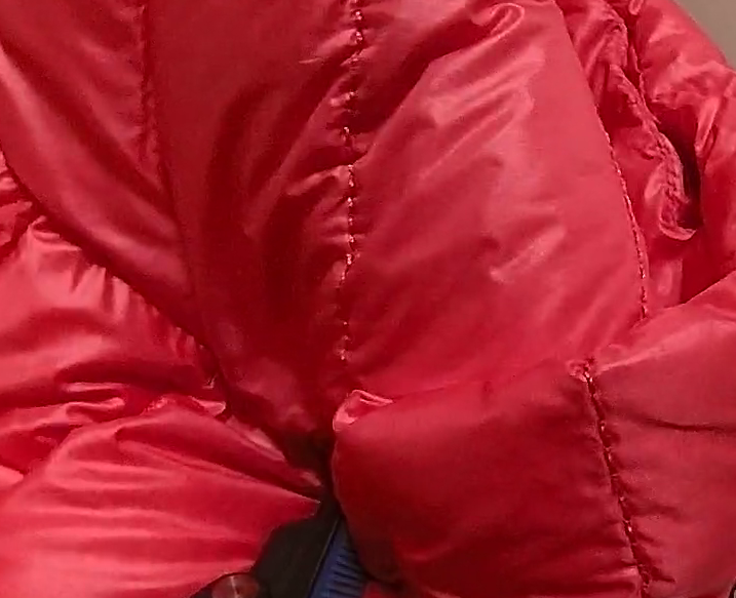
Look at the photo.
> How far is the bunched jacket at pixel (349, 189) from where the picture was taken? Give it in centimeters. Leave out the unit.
8.4
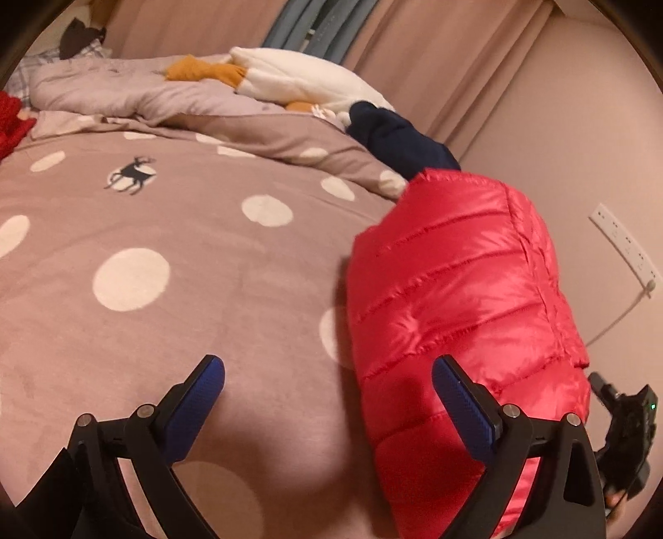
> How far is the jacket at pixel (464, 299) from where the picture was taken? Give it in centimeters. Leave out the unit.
13.4
